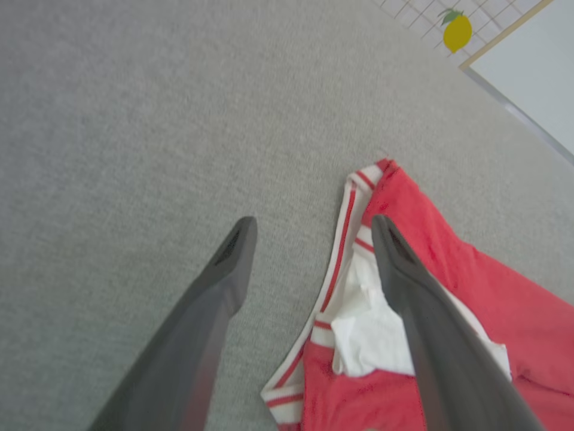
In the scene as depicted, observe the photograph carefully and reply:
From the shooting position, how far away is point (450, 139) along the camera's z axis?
279 millimetres

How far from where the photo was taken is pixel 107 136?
159 mm

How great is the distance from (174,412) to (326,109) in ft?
0.691

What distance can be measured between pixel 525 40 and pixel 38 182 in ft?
4.134

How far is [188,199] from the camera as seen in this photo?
0.166m

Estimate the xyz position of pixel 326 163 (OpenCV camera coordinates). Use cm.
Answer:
(2.9, -3.8, 20.8)

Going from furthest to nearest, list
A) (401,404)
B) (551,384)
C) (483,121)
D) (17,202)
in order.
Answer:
1. (483,121)
2. (551,384)
3. (401,404)
4. (17,202)

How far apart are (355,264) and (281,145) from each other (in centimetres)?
9.3

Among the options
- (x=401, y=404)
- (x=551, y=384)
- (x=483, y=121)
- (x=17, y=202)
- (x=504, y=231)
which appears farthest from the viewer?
(x=483, y=121)

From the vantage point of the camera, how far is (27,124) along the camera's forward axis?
0.147 metres

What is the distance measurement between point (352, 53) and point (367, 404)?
27.2cm

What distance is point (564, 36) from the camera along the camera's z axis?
0.799 metres

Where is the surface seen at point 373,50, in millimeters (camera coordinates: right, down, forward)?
(86, -163, 274)

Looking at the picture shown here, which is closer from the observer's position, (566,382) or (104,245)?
(104,245)

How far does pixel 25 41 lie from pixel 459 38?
946 millimetres

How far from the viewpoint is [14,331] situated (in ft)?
0.416

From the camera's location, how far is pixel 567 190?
38.1 centimetres

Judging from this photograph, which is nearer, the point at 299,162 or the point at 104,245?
the point at 104,245

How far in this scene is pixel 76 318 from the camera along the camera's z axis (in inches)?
5.36

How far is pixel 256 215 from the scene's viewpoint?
178 millimetres

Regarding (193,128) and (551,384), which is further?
(551,384)

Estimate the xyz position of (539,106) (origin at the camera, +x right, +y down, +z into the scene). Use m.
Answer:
(0.974, -0.420, 1.029)

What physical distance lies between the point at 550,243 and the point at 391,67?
0.267m
